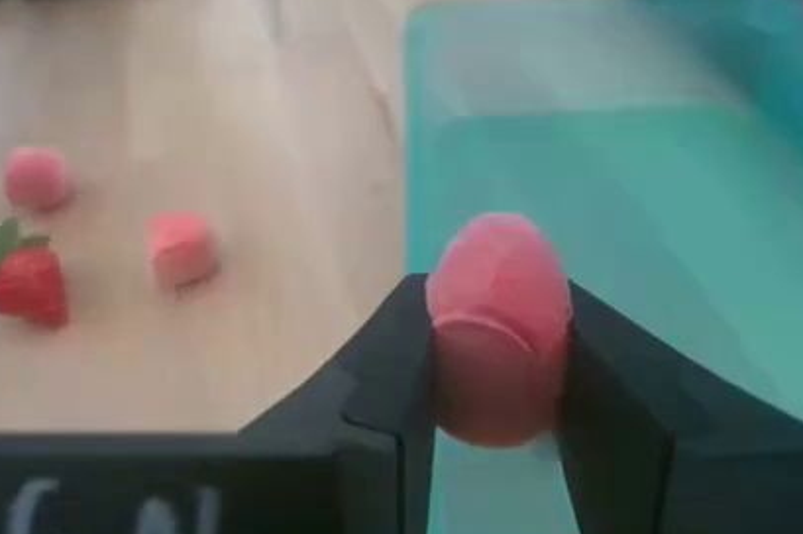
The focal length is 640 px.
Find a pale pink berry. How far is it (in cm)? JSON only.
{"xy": [497, 320], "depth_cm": 8.4}
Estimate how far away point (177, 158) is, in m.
0.349
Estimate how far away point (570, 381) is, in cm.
8.5
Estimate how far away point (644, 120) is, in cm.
34.3
